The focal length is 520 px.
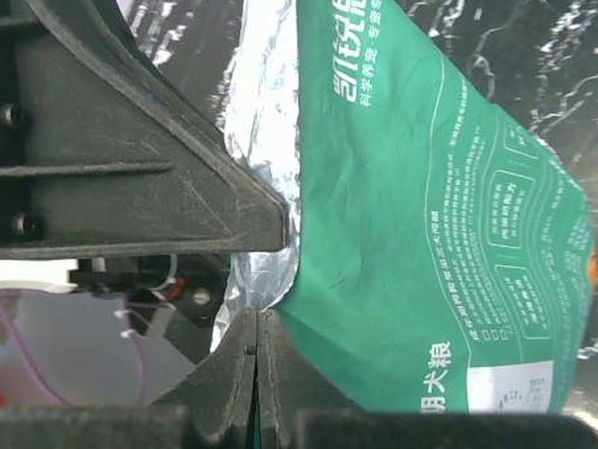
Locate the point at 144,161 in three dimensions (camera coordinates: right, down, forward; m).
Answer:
(-0.041, -0.016, 0.134)

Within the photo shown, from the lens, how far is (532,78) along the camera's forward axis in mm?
443

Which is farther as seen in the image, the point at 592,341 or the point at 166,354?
the point at 166,354

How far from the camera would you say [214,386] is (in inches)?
3.45

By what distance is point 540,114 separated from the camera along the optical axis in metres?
0.437

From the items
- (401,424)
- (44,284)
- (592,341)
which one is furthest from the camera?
(44,284)

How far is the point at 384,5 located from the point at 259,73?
0.054 meters

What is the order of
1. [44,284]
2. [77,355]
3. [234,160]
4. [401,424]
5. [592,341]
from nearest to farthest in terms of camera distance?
[401,424] → [234,160] → [592,341] → [44,284] → [77,355]

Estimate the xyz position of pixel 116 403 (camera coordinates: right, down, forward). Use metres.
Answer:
(-0.240, 0.235, 0.653)

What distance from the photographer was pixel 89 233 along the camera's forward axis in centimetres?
13.9

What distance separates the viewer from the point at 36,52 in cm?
13.3

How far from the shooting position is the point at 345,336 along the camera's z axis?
0.154 meters

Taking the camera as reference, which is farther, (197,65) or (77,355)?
(77,355)

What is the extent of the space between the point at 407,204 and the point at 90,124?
0.331 ft

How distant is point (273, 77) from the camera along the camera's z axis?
14.0 cm

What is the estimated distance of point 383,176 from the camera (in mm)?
170

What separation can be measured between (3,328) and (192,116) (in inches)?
32.62

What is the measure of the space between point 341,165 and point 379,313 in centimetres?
4.7

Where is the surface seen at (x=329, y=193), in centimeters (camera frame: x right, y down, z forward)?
(0.9, -0.9, 15.6)

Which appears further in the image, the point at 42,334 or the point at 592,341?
the point at 42,334

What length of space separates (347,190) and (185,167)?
0.052 metres

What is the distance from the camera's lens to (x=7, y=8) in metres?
0.132

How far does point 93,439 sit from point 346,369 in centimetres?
13.0
